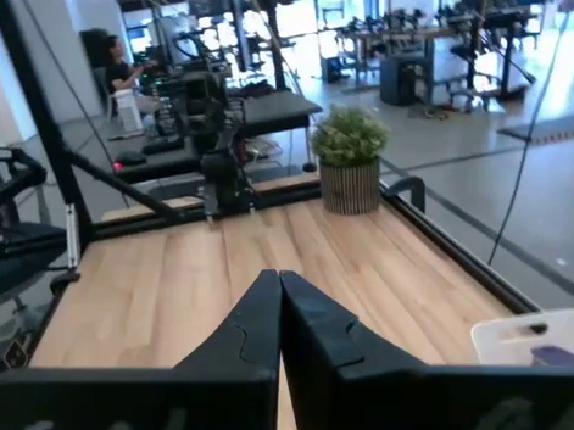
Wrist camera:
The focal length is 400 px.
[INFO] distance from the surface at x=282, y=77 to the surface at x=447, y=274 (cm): 132
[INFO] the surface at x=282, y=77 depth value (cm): 176
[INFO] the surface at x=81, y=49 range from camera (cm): 461
